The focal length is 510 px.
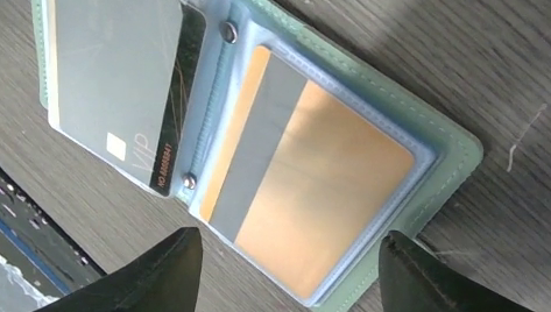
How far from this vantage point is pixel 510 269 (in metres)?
0.139

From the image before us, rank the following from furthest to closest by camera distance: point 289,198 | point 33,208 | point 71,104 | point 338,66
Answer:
point 33,208
point 71,104
point 289,198
point 338,66

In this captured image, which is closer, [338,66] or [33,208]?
[338,66]

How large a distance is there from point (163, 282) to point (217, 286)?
137 mm

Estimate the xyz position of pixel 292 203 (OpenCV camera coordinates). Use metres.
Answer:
(0.006, 0.016, 0.164)

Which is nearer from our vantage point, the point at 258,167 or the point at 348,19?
the point at 348,19

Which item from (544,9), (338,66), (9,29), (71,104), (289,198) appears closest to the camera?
(544,9)

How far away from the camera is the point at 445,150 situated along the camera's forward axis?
12.6 cm

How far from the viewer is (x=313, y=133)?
0.143 meters

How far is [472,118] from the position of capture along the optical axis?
124 mm

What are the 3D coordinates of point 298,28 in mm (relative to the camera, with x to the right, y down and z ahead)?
(6, -34, 135)

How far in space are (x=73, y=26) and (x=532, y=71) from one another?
13.8cm

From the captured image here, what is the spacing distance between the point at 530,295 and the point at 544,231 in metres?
0.024

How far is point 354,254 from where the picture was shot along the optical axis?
160 mm

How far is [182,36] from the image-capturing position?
0.148 metres

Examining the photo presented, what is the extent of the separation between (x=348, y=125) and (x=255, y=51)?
33 millimetres

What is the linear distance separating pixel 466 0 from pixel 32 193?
28.1 centimetres

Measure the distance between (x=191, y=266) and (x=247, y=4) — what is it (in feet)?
0.238

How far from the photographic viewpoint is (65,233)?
1.032ft

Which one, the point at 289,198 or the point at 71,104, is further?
the point at 71,104

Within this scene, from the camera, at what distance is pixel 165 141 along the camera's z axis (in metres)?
0.180

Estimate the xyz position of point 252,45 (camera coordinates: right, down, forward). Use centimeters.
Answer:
(-0.6, -3.0, 14.0)

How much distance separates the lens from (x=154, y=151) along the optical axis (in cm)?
18.7
